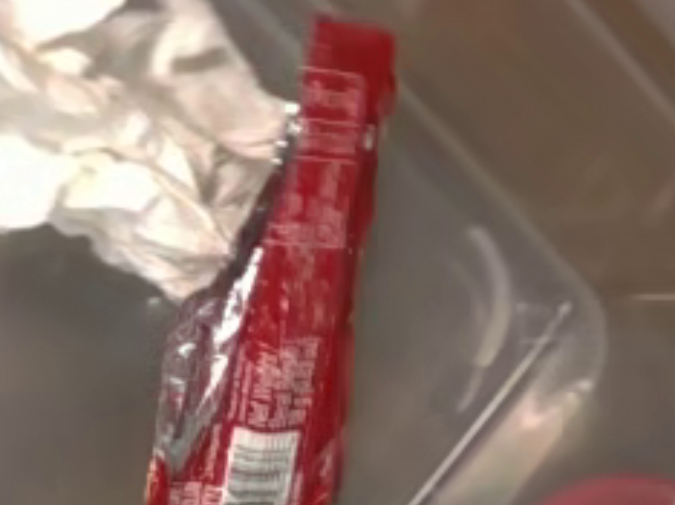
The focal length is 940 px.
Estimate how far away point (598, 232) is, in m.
0.233
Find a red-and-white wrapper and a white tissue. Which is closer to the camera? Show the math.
Red-and-white wrapper: at (258, 344), depth ≈ 21.2 cm
White tissue: at (116, 122), depth ≈ 19.2 cm
Comparison: 19.2 < 21.2
Closer: white tissue
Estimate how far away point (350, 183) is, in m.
0.217
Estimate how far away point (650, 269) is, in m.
0.225
